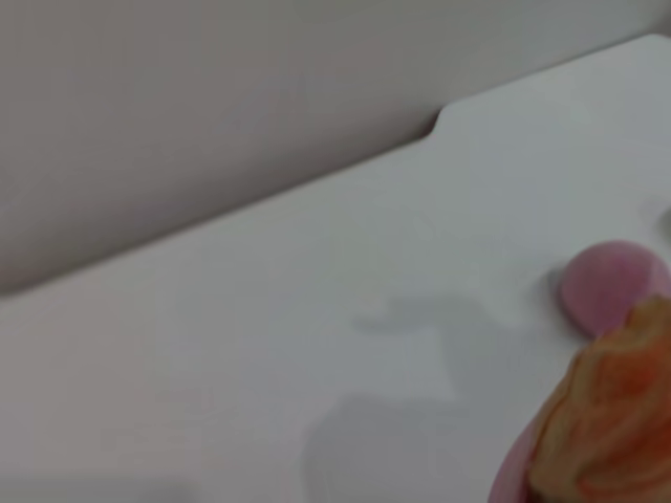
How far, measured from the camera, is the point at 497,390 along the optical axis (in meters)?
0.340

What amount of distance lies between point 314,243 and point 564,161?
0.773ft

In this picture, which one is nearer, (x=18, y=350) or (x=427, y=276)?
(x=18, y=350)

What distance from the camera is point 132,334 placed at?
316mm

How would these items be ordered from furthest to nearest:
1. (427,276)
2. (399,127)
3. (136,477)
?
(399,127) > (427,276) > (136,477)

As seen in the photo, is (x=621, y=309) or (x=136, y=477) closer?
(x=136, y=477)

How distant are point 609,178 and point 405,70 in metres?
0.189

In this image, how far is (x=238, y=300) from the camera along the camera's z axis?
1.129ft

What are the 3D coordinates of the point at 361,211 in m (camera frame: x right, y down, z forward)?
(0.021, -0.028, 0.414)

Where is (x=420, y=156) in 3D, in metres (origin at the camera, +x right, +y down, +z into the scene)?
(0.068, -0.071, 0.467)

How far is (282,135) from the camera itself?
40.2cm

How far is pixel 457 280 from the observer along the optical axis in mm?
390

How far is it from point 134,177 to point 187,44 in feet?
0.259

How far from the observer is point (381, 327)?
0.352 m

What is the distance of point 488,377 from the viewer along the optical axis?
0.345 meters

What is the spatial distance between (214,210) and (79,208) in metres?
0.093

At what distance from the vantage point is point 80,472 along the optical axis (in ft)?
0.878

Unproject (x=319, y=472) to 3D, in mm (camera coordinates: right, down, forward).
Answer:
(-4, 98, 289)

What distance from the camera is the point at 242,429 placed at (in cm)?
29.5

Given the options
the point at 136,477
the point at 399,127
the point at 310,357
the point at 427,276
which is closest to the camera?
the point at 136,477

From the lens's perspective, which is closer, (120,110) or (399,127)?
(120,110)

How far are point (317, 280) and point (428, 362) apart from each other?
0.077m

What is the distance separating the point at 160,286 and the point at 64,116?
98 millimetres
